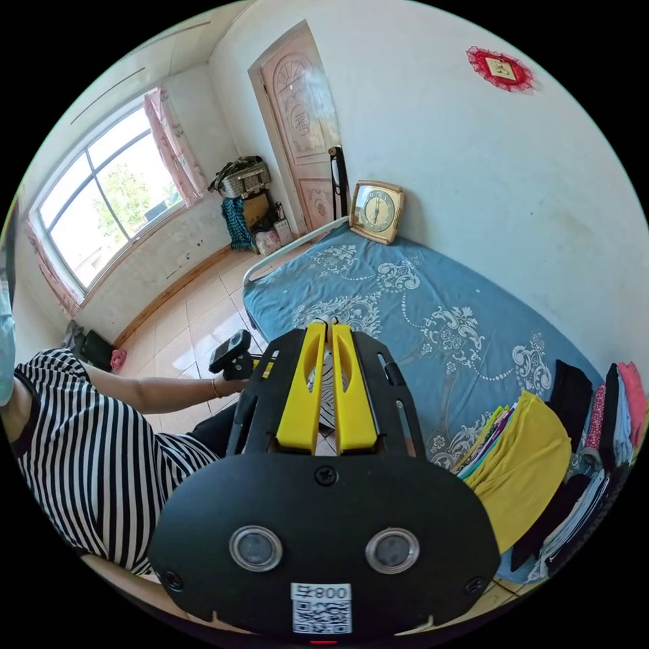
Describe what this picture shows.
A fisheye view from a black gripper with yellow jaws shows a bedroom with a person in a striped shirt, a bed with a blue patterned cover, folded clothes, a clock, a window and a door.
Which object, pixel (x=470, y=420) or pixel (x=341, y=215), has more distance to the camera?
Pixel (x=341, y=215).
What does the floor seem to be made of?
The floor seems to be made of glossy tiles.
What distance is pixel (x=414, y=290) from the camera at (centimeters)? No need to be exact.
About 100 centimeters.
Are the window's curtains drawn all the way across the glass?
No, the curtains are open and the outside can be seen.
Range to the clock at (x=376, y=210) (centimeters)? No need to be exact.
About 124 centimeters.
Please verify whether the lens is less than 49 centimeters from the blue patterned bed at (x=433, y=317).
No.
